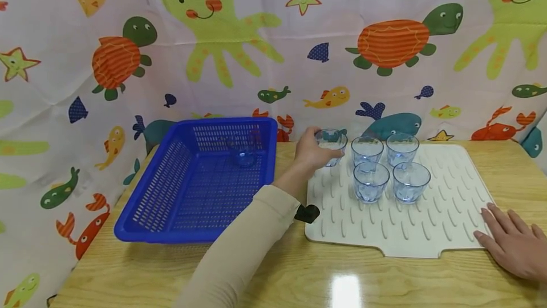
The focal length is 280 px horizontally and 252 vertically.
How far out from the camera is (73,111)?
0.526 m

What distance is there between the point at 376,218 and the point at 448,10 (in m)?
0.466

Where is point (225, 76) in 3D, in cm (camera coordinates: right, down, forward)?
(-10.9, -20.0, 64.5)

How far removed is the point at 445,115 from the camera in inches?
25.44

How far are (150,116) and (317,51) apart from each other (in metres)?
0.469

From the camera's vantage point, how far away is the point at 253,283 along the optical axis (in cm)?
51.2

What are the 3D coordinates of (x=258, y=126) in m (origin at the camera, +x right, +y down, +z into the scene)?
(-0.037, -0.079, 0.712)

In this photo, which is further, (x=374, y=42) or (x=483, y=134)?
(x=483, y=134)

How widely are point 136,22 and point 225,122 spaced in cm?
29.4

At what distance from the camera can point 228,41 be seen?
58.4 cm

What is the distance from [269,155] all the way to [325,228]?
204 millimetres

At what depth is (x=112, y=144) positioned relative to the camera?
0.643m

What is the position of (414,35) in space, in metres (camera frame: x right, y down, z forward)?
(0.282, -0.263, 0.514)

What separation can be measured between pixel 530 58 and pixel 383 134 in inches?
13.81

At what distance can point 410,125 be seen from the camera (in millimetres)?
702

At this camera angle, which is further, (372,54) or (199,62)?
(199,62)

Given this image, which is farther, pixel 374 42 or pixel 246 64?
pixel 246 64

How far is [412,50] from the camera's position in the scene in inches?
21.10

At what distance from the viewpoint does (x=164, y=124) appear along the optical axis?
2.554 feet

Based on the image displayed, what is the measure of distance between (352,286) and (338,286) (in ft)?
0.082

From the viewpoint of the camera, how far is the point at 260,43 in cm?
57.8

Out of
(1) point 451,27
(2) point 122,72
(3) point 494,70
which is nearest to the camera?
(1) point 451,27

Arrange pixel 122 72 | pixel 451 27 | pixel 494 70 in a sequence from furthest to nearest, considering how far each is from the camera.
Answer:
pixel 122 72 > pixel 494 70 > pixel 451 27
